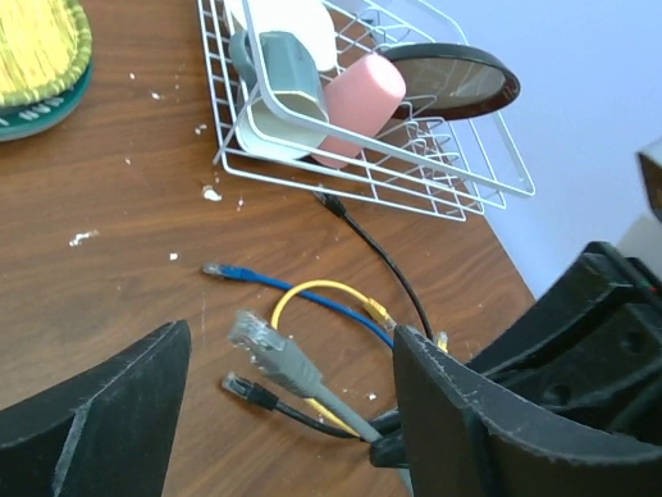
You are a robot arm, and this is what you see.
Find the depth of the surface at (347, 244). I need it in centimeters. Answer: Approx. 53.4 cm.
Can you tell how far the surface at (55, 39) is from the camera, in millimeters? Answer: Approx. 377 mm.
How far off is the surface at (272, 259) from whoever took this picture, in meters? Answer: Approx. 0.456 m.
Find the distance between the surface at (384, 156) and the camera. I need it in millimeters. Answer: Approx. 646 mm.
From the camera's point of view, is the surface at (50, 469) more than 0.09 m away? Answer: No.
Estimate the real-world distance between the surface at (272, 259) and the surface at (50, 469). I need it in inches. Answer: Approx. 15.3 in.
